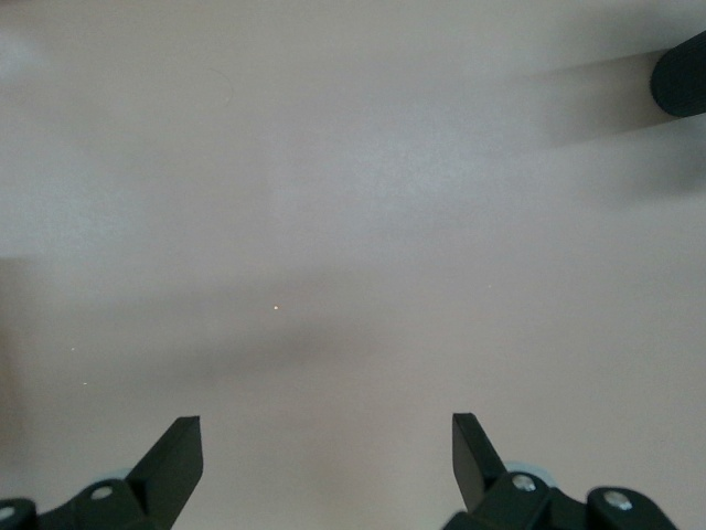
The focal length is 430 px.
distance from camera to the surface at x=500, y=266: 60.9 cm
the surface at x=532, y=495 depth value: 10.0 cm
direct distance the surface at x=59, y=494–the surface at x=669, y=456: 93.9 cm
